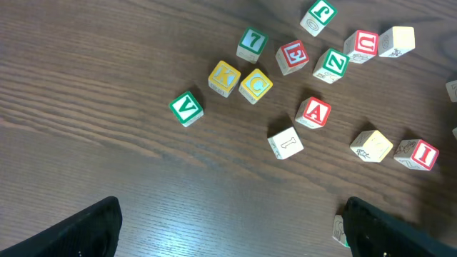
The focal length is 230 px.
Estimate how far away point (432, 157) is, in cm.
28.9
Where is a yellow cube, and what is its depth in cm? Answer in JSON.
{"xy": [255, 85], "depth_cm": 28.3}
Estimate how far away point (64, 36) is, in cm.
30.5
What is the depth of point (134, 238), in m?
0.283
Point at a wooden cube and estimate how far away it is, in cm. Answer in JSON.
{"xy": [372, 146], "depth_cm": 28.5}
